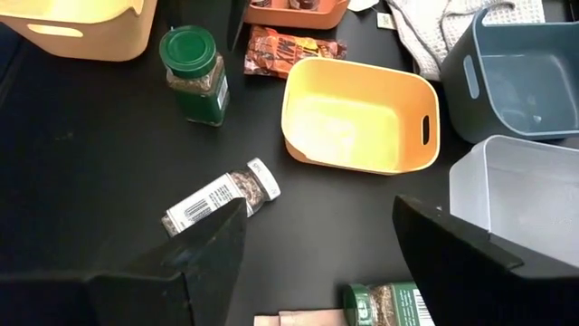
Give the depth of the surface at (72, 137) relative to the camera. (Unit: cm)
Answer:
31.3 centimetres
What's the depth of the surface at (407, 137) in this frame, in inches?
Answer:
13.1 inches
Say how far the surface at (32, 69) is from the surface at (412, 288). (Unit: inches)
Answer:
18.4 inches
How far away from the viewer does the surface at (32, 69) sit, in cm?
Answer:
33.3 centimetres
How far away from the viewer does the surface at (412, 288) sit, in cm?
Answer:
25.9 centimetres
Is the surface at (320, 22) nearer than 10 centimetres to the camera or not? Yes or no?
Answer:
no
